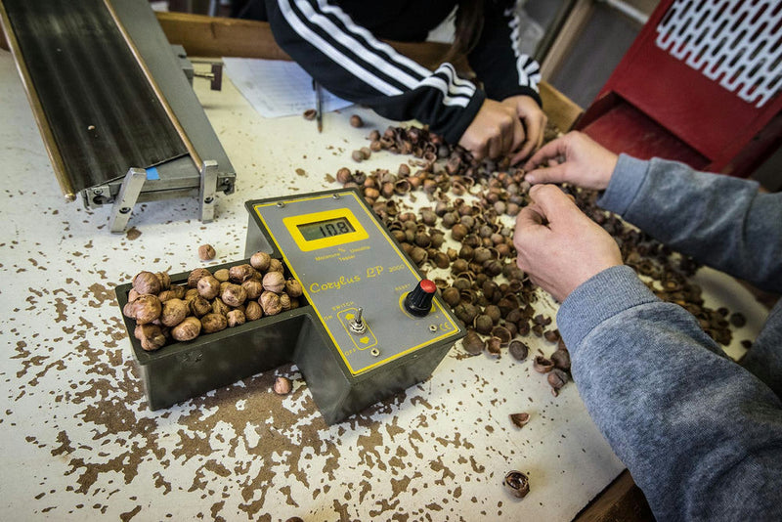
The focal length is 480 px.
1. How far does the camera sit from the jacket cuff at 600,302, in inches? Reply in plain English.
Seen from the camera, the jacket cuff at 600,302 lies at a depth of 13 inches.
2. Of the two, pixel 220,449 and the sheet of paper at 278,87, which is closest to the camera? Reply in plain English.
Of the two, pixel 220,449 and the sheet of paper at 278,87, the one nearest the camera is pixel 220,449.
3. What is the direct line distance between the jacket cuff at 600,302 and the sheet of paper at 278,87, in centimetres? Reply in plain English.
The jacket cuff at 600,302 and the sheet of paper at 278,87 sit about 43 centimetres from each other.
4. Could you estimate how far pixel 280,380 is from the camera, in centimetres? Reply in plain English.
The depth of pixel 280,380 is 33 centimetres.
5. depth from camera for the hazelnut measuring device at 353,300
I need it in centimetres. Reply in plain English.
The hazelnut measuring device at 353,300 is at a depth of 32 centimetres.
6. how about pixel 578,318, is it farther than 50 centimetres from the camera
no
